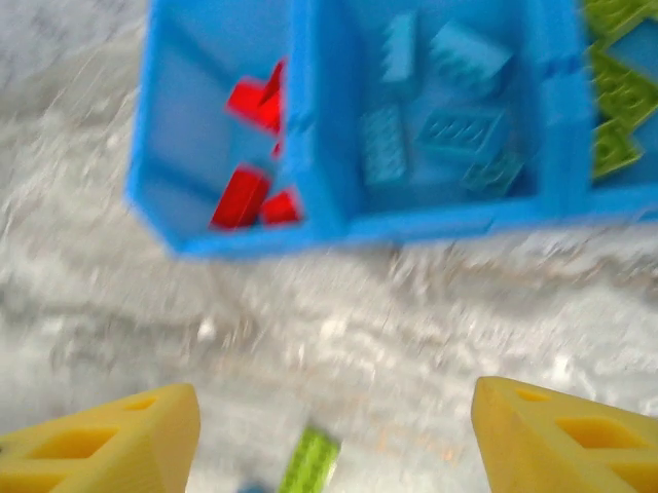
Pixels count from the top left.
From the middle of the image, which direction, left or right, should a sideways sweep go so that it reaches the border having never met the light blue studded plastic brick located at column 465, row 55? left
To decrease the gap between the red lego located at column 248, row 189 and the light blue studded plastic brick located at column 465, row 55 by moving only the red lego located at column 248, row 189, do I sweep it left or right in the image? right
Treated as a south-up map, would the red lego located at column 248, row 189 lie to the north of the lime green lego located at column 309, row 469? no
